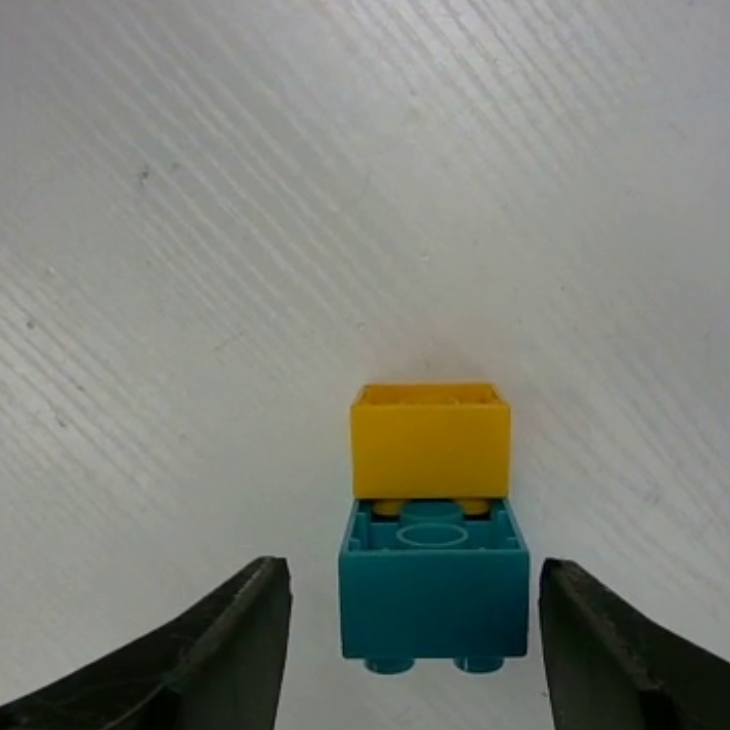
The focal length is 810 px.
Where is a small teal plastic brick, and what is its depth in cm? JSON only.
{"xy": [433, 577], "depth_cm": 13.4}
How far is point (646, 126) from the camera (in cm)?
17.6
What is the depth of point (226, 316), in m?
0.19
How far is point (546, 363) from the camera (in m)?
0.19
